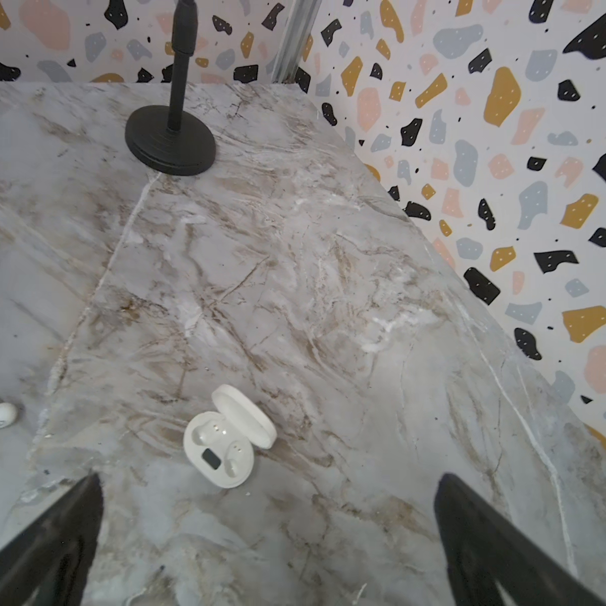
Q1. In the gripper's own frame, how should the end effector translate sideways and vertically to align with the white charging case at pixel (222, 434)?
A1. left: 1.4 inches and down: 5.0 inches

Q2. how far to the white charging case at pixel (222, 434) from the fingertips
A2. 7.4 inches

